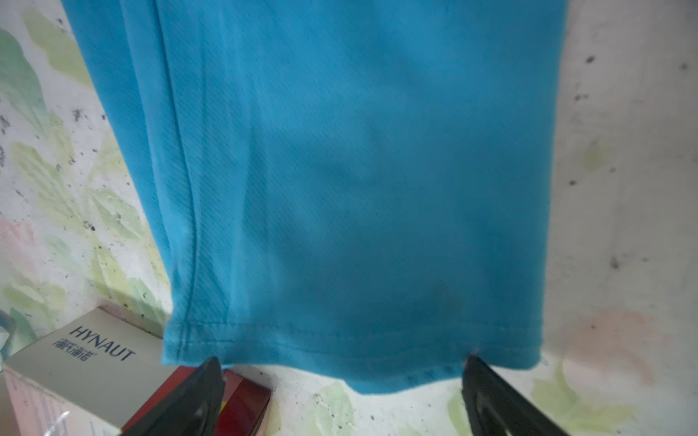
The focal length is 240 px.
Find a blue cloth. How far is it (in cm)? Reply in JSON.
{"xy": [335, 135], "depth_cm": 9.1}
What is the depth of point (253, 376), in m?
0.15
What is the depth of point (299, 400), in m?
0.15
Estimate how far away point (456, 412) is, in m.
0.12
